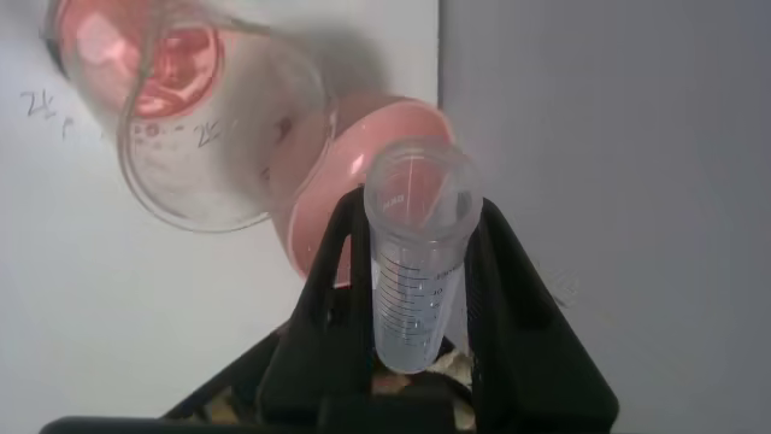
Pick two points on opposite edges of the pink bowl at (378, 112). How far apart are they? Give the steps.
True span ≈ 11.8 cm
Edge pixels: (277, 231), (419, 101)
Span in pixels = √((419 − 277)² + (231 − 101)²) = 193 px
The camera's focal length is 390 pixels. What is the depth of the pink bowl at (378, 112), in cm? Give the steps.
Distance from the camera = focal length × true span / span in pixels = 390 × 11.8 / 193 = 23.8 cm
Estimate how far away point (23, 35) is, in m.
0.163
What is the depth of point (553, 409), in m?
0.064
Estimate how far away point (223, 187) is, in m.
0.267
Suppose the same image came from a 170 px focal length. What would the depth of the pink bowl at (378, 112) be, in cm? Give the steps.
Distance from the camera = focal length × true span / span in pixels = 170 × 11.8 / 193 = 10.4 cm
